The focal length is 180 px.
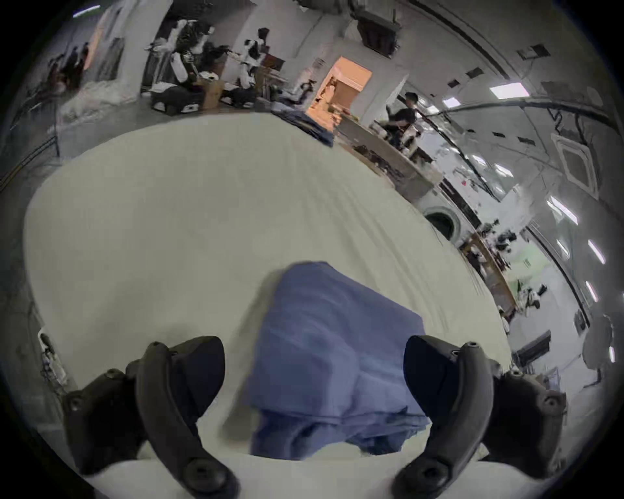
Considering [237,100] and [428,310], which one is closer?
[428,310]

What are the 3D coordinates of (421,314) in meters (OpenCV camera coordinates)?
(0.209, 0.123, 0.302)

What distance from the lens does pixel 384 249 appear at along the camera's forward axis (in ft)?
1.21

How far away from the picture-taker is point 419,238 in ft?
1.87

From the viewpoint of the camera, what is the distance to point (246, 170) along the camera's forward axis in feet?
0.96

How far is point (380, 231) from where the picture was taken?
411 millimetres

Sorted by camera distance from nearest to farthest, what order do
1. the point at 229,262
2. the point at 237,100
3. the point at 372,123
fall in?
the point at 229,262 → the point at 237,100 → the point at 372,123

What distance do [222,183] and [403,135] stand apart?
285.7 centimetres

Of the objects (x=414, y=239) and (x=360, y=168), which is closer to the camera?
(x=414, y=239)

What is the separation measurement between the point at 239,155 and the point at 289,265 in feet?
0.82

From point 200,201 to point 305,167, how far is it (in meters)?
0.29

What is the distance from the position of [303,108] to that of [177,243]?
155.71 inches

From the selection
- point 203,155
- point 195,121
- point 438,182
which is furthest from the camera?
point 438,182

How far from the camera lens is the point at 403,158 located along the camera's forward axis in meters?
1.15

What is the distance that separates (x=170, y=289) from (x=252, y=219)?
5.36 inches

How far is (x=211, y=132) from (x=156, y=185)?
0.737 ft

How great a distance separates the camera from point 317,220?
1.001 feet

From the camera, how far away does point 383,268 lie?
323 millimetres

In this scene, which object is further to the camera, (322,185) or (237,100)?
(237,100)

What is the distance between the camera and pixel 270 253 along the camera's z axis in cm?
21.6

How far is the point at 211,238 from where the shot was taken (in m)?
0.18

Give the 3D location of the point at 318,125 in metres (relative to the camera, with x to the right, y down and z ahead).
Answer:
(0.029, -0.581, 0.735)

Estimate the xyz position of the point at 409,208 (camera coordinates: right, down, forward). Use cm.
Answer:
(47.5, -20.6, 81.4)
